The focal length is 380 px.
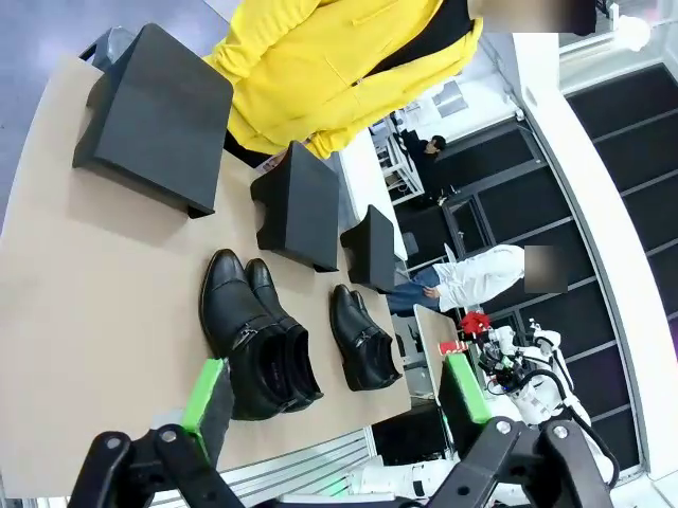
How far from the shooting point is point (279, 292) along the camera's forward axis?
76.1 cm

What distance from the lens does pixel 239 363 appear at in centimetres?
50.0

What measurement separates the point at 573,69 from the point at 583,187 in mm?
1403

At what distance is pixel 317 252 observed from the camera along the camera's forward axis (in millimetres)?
826

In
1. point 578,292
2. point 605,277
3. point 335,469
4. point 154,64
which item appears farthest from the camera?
point 578,292

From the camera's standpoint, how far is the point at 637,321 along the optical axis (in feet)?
9.216

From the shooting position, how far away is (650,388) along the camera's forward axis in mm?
2553

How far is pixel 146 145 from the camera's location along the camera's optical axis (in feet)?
1.483

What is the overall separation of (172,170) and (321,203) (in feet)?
1.375

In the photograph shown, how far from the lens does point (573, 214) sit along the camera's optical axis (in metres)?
3.566

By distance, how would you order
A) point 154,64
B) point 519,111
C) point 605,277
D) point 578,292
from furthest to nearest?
point 519,111 > point 578,292 > point 605,277 > point 154,64

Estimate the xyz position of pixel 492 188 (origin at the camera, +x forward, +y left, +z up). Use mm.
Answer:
(4115, -1762, 813)

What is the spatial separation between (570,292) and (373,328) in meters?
3.519

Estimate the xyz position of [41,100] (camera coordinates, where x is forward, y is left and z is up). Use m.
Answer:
(0.372, 0.397, 0.214)

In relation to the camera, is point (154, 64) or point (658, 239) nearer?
point (154, 64)

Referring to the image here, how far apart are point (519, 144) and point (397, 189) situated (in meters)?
1.562

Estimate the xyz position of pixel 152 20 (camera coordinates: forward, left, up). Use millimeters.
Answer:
(1997, 1242, 1597)

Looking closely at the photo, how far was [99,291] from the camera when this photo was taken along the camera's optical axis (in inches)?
15.83

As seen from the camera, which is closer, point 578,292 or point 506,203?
point 578,292

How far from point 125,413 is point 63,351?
102mm

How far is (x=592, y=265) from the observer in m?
3.413

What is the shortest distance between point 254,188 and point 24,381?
60.4cm
